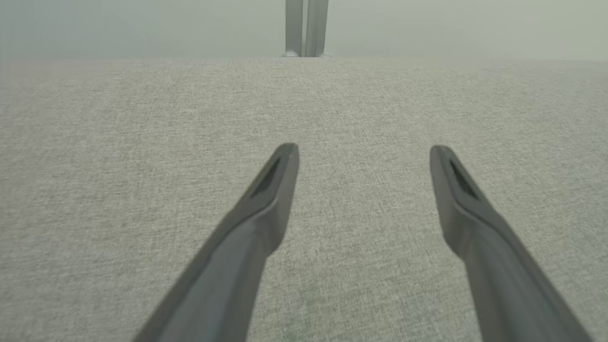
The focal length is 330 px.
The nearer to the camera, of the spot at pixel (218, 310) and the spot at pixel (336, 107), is the spot at pixel (218, 310).
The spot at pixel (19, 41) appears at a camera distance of 57.9 cm.
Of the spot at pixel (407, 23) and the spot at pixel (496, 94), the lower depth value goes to the spot at pixel (496, 94).
